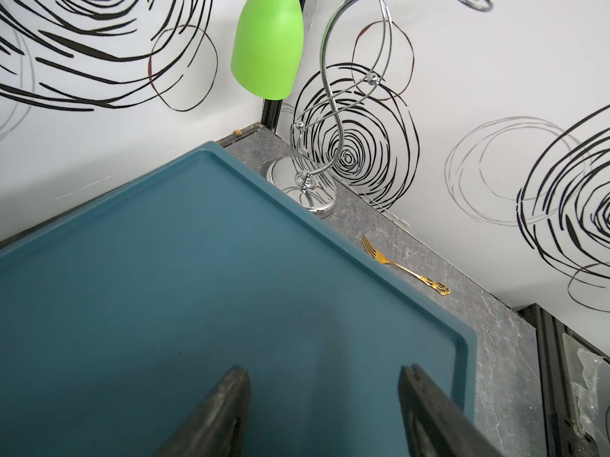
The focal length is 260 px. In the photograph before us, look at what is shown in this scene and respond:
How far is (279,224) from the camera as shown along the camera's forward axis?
0.151 m

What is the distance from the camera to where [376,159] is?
563 millimetres

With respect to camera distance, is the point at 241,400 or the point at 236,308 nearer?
the point at 241,400

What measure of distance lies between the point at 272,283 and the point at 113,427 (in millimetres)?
73

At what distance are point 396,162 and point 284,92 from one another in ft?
0.985

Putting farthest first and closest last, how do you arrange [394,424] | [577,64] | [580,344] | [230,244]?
[580,344], [577,64], [230,244], [394,424]

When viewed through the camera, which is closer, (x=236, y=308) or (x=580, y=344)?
(x=236, y=308)

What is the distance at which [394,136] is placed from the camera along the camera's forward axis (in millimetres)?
517

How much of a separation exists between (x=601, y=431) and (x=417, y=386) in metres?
0.615

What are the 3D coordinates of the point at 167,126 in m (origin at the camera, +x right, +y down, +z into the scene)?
(-0.222, -0.157, 0.440)

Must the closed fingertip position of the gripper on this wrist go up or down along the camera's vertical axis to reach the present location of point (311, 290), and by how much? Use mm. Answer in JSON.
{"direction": "up", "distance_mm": 21}

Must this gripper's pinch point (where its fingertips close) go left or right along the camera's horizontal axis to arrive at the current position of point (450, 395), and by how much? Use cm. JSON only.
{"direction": "right", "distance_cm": 6.6}

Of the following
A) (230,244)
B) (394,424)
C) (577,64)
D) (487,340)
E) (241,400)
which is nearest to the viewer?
(241,400)

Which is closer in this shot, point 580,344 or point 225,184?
point 225,184

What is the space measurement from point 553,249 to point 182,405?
2.075ft

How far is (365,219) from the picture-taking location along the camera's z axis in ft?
1.706

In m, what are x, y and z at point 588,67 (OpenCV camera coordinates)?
(0.388, -0.207, 0.322)

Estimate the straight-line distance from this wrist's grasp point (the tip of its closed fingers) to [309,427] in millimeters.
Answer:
24

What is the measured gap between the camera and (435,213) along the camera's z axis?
547 mm

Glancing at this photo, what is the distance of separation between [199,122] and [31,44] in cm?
23.0

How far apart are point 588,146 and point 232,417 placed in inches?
22.17

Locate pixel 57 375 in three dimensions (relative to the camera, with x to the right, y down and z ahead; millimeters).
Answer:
(-86, 48, 96)

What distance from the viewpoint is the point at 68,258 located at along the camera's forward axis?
0.120m

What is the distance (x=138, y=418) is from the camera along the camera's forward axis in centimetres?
9.3

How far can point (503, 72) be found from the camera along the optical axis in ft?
1.227

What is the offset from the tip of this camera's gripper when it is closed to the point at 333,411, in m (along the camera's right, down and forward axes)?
(0.005, 0.021, 0.012)

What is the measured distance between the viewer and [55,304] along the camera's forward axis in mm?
109
